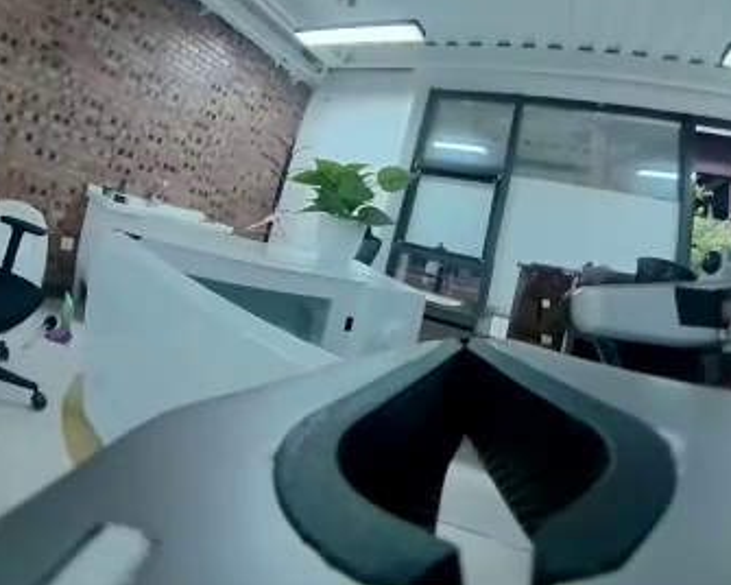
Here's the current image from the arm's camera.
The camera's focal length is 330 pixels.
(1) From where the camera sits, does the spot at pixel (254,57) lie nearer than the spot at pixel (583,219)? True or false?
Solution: False.
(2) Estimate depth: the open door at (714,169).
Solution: 1.77 m.
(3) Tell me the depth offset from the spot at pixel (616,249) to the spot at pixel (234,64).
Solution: 0.40 m.
